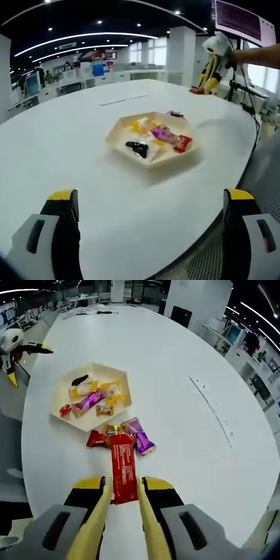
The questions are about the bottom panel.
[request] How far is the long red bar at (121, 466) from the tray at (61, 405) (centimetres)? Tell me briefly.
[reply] Straight-line distance, the long red bar at (121, 466) to the tray at (61, 405): 24.0 centimetres.
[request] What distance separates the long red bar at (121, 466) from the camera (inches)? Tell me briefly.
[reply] Measured from the camera, the long red bar at (121, 466) is 5.1 inches away.
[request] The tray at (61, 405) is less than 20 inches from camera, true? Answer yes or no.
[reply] yes
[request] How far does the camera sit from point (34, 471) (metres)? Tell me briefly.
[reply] The depth of point (34, 471) is 0.179 metres.
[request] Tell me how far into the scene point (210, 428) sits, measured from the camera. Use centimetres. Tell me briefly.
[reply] Measured from the camera, point (210, 428) is 32.9 centimetres away.
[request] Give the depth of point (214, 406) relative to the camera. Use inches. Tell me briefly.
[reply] From the viewpoint of this photo, point (214, 406) is 15.0 inches away.
